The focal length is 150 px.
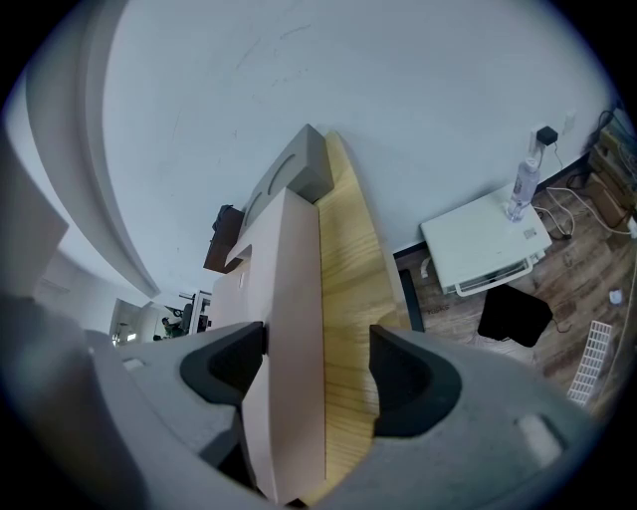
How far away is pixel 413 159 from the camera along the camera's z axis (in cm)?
31.0

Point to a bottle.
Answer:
(522, 183)

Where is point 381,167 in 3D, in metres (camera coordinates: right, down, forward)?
(0.165, -0.219, 0.341)

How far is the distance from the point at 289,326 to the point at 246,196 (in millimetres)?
426

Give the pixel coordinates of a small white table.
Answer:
[487, 245]

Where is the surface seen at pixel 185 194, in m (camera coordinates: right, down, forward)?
(-0.432, -0.190, 0.381)

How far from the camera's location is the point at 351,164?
0.185 m

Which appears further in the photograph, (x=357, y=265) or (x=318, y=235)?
(x=318, y=235)

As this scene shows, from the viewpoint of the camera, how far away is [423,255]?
71.8 cm

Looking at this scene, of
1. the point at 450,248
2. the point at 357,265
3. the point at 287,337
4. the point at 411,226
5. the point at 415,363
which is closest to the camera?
the point at 415,363

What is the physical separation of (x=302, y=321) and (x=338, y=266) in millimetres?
63

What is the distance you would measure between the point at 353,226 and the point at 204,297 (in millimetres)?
1997

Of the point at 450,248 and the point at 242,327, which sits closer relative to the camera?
the point at 242,327

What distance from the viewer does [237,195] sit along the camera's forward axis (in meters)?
0.410

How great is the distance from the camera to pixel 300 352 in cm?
11.2

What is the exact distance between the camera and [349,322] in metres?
0.122

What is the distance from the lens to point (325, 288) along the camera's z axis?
15.4 centimetres

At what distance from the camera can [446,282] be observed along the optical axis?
1.427ft

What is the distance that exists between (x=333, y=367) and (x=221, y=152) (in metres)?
0.461
